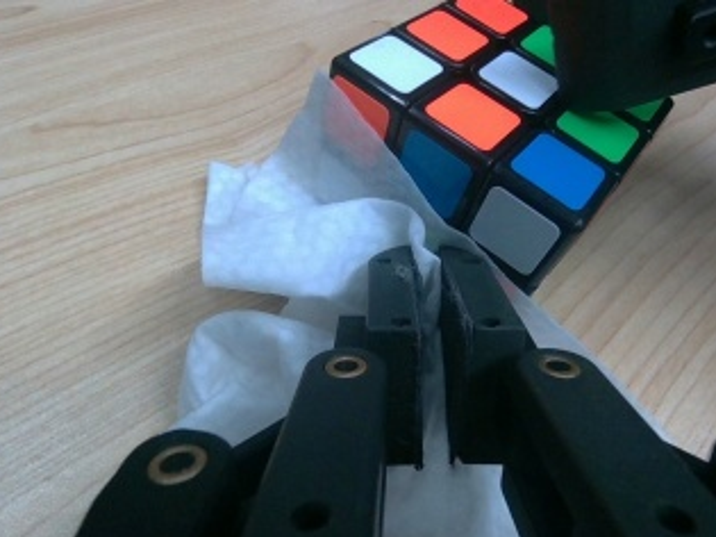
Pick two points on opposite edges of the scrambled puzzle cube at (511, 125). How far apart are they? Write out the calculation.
True size ≈ 5.6 cm
Edges: (394, 30), (604, 201)
Apparent size = sqrt((604 - 394)^2 + (201 - 30)^2) = 271 px
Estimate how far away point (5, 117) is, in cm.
14.1
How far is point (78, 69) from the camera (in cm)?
15.8
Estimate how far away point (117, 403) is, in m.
0.10
